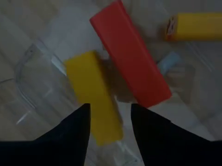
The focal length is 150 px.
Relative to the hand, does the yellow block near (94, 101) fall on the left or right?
left
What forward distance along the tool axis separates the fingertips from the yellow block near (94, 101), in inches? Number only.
0.3
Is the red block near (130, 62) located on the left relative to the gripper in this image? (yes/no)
no
